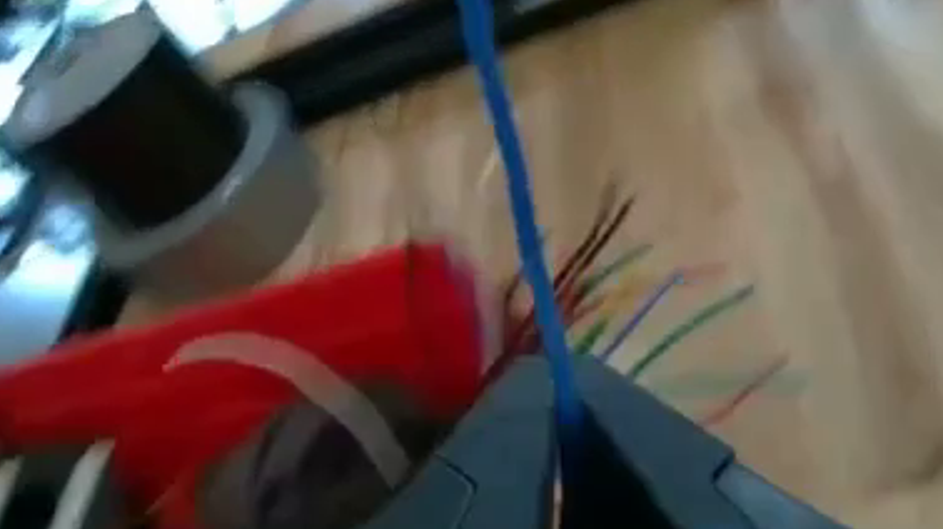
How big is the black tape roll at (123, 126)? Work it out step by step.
Actual span: about 8.6 cm
Opposite edges: (62, 182), (193, 66)
Span in pixels = sqrt((193 - 62)^2 + (182 - 66)^2) = 175 px
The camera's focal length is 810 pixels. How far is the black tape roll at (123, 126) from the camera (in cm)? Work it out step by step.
Distance from the camera = focal length * actual span / span in pixels = 810 * 8.6 / 175 = 39.8 cm
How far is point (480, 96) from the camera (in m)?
0.450
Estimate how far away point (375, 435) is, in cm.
24.9
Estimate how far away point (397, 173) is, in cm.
44.1
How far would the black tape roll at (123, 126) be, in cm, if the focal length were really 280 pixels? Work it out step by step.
Distance from the camera = focal length * actual span / span in pixels = 280 * 8.6 / 175 = 13.8 cm
